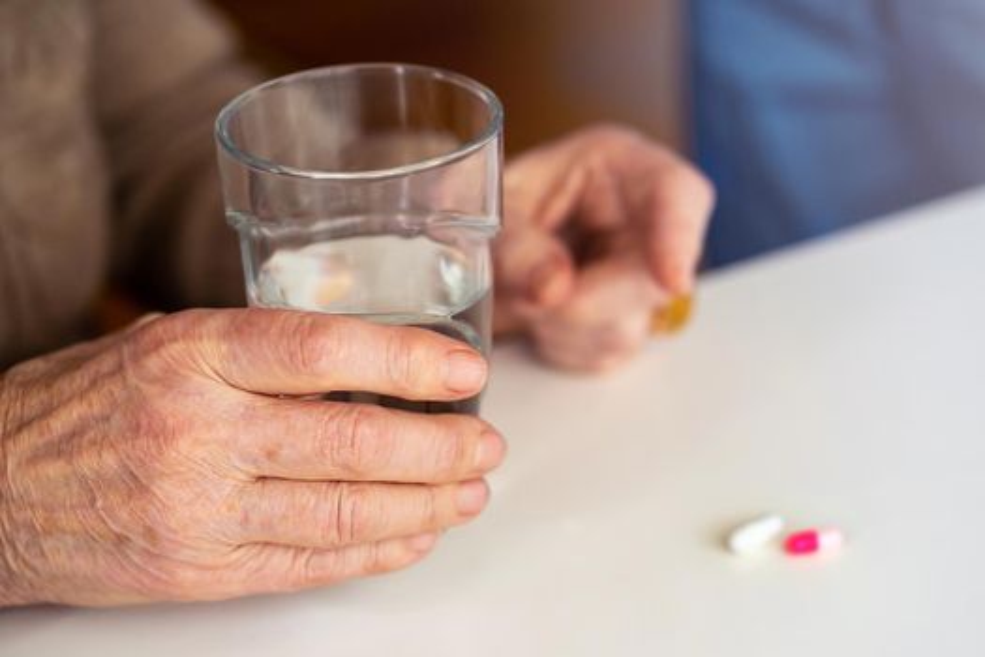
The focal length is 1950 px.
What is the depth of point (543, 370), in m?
0.68
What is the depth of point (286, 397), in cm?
53.1
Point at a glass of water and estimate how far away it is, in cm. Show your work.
Pixel: (370, 199)
Opposite edges: (257, 87), (490, 338)
Size in the image = √((490 - 257)² + (338 - 87)²) = 342 px
Real size ≈ 9.9 cm
Distance from the camera = focal length × real size / size in the image = 1950 × 9.9 / 342 = 56.4 cm
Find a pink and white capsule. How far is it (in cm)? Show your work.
Pixel: (813, 541)
Opposite edges: (783, 545), (843, 537)
Size in the image = √((843 - 783)² + (545 - 537)²) = 61 px
Real size ≈ 1.8 cm
Distance from the camera = focal length × real size / size in the image = 1950 × 1.8 / 61 = 57.5 cm
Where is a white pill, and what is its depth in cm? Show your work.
Pixel: (755, 534)
Opposite edges: (728, 549), (781, 520)
Size in the image = √((781 - 728)² + (549 - 520)²) = 60 px
Real size ≈ 1.8 cm
Distance from the camera = focal length × real size / size in the image = 1950 × 1.8 / 60 = 58.5 cm
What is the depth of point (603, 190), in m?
0.71
